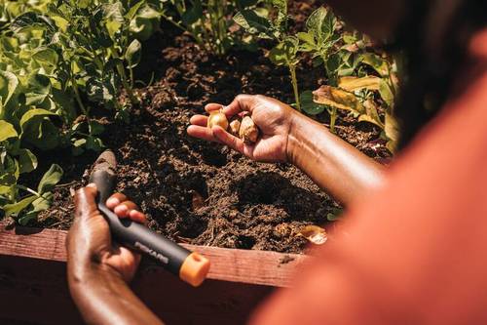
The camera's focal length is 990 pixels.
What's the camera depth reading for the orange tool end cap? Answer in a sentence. It's roughly 1.20 meters from the lens.
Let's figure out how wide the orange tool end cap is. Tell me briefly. 0.04 meters
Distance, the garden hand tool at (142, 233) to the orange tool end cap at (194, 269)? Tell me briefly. Straight line: 0.09 meters.
